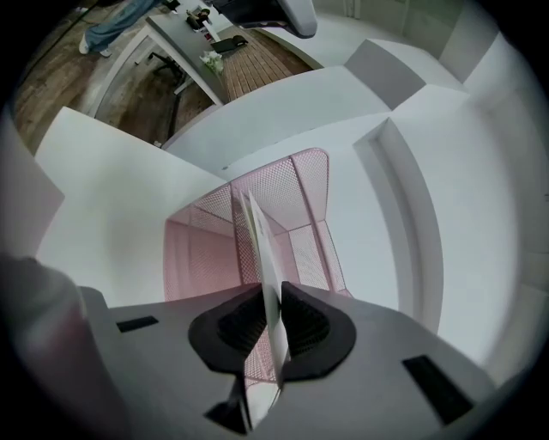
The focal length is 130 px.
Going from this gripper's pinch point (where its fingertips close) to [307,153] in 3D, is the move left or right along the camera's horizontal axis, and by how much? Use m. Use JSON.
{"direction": "right", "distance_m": 0.044}

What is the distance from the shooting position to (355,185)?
20.89 inches

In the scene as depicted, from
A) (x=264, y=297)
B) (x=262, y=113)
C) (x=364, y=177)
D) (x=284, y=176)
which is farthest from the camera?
(x=364, y=177)

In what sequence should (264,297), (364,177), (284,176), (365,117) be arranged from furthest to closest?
(364,177) → (365,117) → (284,176) → (264,297)

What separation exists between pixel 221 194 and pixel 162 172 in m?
0.178

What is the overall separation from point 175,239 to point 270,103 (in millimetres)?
633

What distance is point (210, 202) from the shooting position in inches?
7.16

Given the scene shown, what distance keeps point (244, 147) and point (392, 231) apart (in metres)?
0.746

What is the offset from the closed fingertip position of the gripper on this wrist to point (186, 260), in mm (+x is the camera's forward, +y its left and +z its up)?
(96, 155, -24)

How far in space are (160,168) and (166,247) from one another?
16.5 cm

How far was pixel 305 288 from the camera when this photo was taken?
3.60 inches

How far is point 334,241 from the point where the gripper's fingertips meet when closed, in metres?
0.515

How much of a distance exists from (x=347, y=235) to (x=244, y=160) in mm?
545

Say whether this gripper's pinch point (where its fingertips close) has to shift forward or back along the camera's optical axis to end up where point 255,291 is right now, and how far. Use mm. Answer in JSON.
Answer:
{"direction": "back", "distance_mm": 18}

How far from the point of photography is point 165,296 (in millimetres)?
155

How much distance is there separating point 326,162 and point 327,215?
431mm

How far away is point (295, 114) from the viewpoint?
0.430m

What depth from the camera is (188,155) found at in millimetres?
570

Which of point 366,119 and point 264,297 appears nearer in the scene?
point 264,297

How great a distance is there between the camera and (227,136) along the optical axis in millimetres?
506

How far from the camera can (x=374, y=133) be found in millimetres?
473

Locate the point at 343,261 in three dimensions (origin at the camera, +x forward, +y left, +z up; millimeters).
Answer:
(527, -304, -193)

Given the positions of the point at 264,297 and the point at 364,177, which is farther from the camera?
the point at 364,177

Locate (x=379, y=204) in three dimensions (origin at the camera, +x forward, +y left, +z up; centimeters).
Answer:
(49.7, -47.3, 6.7)

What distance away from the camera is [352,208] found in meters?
0.530

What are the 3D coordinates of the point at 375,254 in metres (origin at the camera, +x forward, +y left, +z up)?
(0.490, -0.449, -0.163)

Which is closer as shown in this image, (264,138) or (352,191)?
(264,138)
